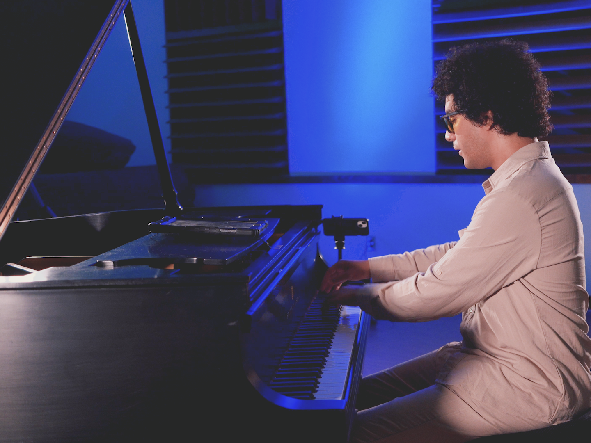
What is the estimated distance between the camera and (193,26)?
4.56 metres

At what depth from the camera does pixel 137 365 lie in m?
1.12

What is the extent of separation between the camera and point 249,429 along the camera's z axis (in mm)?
1090

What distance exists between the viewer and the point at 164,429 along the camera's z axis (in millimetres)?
1120

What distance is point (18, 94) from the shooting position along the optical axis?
54.5 inches

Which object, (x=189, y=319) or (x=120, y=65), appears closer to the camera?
(x=189, y=319)

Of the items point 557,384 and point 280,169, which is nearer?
point 557,384

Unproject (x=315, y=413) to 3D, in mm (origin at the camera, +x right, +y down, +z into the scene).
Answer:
(40, 378, 1055)

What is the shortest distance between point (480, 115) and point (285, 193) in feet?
10.00

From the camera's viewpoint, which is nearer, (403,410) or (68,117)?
(403,410)

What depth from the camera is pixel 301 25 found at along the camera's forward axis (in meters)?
4.20

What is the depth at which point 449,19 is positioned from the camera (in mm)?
3711

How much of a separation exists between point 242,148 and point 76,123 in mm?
1367

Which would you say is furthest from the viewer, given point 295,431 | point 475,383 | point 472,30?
point 472,30

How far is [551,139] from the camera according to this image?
11.8ft

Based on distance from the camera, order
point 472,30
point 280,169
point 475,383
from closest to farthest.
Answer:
1. point 475,383
2. point 472,30
3. point 280,169

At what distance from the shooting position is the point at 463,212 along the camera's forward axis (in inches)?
152

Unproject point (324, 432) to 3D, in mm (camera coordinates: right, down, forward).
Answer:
(57, 416, 1055)

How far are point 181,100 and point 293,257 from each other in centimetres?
346

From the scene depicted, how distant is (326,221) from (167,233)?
722mm

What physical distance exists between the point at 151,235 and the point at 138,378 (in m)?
0.64

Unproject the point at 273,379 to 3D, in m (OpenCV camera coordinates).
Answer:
(-0.05, 0.37, 1.26)

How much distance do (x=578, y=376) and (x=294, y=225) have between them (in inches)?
41.0
